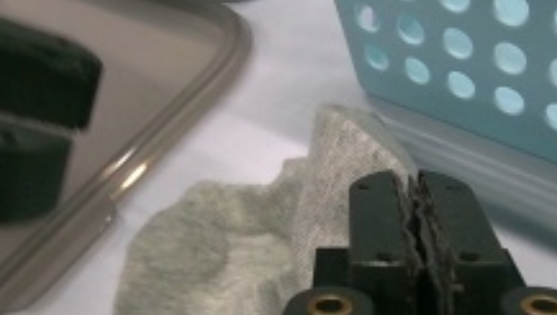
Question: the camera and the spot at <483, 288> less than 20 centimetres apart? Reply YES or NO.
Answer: YES

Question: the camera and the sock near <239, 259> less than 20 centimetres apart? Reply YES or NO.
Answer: YES

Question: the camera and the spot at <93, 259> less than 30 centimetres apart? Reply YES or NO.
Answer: YES

